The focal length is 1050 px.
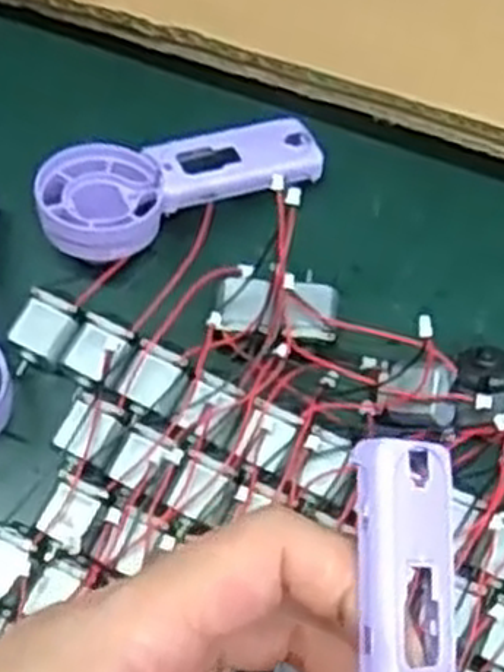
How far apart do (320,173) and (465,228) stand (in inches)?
2.10

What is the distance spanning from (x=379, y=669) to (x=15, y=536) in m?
0.135

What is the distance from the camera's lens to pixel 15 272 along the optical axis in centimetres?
35.3

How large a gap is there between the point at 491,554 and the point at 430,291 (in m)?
0.094

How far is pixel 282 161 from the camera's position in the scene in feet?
1.158

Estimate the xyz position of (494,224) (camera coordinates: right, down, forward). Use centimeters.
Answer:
(8.3, -3.8, 36.3)

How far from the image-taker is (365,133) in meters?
0.368

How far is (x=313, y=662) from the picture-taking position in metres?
0.236

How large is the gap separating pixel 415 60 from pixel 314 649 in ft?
0.663

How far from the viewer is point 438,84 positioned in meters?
0.348

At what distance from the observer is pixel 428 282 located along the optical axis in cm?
35.3

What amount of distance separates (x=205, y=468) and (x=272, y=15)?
15.4cm

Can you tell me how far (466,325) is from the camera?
34.6 cm

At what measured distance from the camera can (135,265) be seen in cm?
34.7

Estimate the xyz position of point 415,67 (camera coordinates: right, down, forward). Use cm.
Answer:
(5.3, -8.7, 35.0)

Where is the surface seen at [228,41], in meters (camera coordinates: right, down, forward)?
(-0.008, -0.097, 0.356)

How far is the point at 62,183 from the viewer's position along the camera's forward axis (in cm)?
34.3

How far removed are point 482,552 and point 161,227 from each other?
0.146 m
